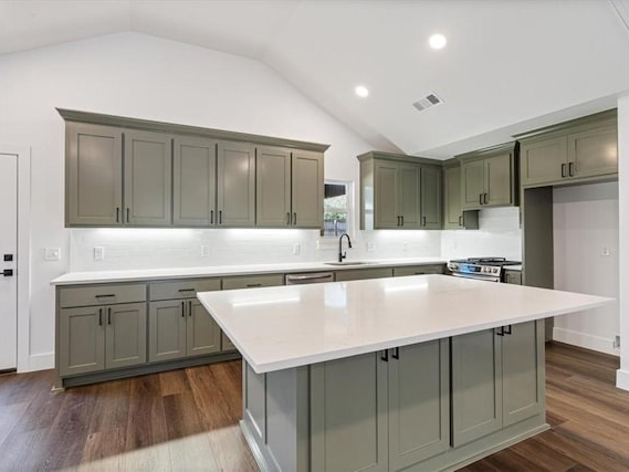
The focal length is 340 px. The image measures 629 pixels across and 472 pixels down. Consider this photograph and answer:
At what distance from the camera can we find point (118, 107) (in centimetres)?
356

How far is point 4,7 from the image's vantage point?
8.31ft

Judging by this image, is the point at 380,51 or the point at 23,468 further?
the point at 380,51

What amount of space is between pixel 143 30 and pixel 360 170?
3151 mm

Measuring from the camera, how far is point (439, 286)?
2.57 meters

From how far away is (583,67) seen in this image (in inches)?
108

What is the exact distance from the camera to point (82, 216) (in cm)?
309

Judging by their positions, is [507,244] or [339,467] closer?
[339,467]

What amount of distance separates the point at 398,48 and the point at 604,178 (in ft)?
7.46

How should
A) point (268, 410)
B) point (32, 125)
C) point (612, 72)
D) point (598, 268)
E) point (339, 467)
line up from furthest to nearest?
1. point (598, 268)
2. point (32, 125)
3. point (612, 72)
4. point (268, 410)
5. point (339, 467)

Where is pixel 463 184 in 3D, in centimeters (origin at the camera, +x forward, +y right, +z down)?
(479, 208, -73)

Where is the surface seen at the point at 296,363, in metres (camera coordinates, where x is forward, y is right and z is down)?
(1.10, -0.06, 0.41)

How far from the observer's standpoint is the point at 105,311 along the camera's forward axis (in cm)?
295

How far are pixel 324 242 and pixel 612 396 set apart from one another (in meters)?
3.19

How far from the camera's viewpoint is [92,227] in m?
3.13

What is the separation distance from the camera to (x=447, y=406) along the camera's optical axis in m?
1.85

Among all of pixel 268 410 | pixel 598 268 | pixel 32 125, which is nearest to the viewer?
pixel 268 410

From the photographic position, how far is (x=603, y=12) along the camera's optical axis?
2.33m

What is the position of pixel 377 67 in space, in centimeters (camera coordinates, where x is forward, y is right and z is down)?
(364, 67, -180)

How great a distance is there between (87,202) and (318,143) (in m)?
2.75

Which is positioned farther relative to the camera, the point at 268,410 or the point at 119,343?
the point at 119,343

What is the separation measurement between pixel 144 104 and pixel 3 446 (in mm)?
3197

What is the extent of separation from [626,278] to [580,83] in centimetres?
169
